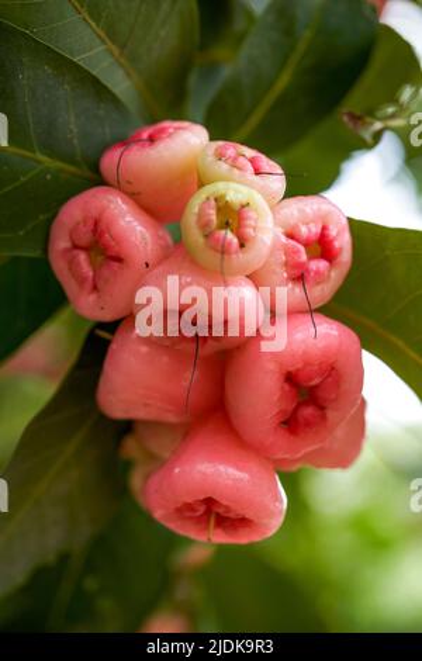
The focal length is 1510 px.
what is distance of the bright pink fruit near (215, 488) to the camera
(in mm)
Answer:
492mm
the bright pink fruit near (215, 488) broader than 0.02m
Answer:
Yes
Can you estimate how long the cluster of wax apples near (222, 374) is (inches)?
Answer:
5.5in
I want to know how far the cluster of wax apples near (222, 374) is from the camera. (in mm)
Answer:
511mm
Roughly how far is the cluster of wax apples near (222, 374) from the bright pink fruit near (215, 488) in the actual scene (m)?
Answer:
0.041m
